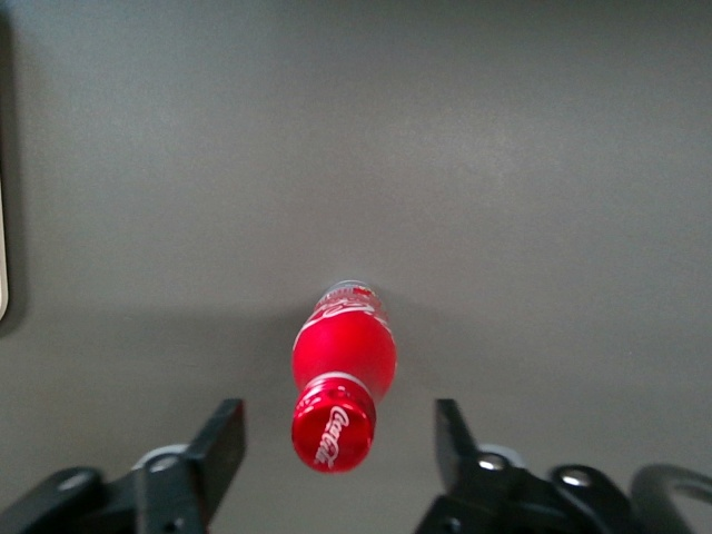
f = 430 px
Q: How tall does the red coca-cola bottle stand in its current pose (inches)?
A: 7.1 in
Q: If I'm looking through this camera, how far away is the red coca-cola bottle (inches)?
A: 7.1 in
